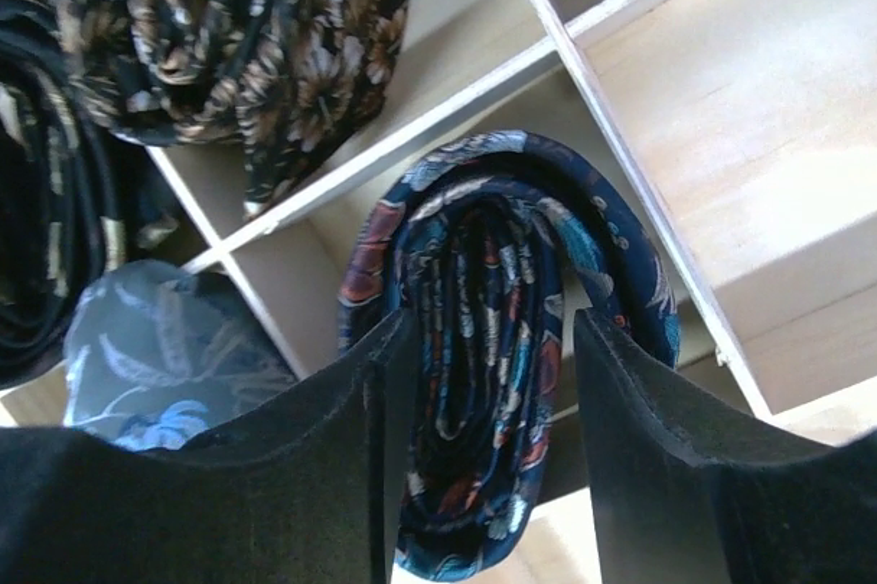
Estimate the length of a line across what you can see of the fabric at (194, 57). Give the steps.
Actual size ≈ 8.3 cm
Edge pixels: (68, 57), (395, 57)
Apparent size = 395 - 68 = 327 px
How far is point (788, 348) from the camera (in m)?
0.18
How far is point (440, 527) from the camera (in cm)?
16.8
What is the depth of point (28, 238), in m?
0.20
